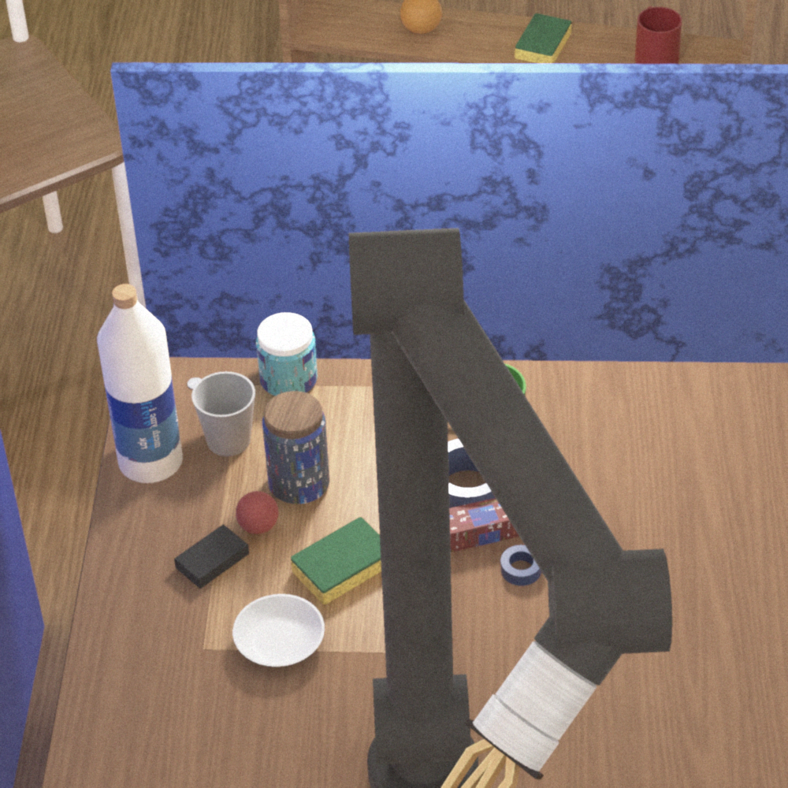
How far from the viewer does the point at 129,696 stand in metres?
2.712

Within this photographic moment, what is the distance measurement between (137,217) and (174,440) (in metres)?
0.486

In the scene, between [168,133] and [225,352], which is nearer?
[168,133]

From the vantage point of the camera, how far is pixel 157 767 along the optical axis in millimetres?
2636

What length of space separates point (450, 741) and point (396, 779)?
0.114 m

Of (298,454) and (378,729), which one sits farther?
(298,454)

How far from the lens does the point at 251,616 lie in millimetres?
2778

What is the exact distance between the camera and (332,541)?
2.841 meters

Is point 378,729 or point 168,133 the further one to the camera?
point 168,133

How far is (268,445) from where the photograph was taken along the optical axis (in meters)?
2.864

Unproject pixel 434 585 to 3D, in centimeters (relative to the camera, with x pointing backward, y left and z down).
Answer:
(-236.6, -4.4, 20.7)

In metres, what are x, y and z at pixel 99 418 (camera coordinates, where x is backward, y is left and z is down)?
(-3.941, 0.530, 0.043)

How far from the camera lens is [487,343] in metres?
2.128

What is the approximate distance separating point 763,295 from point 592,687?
138.4 centimetres

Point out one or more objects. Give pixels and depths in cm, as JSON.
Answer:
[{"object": "jar", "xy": [286, 354], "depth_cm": 300.5}]

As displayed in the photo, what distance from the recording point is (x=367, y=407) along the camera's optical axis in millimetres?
3052

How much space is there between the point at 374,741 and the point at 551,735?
1.855ft

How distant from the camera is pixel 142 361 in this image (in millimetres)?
2803
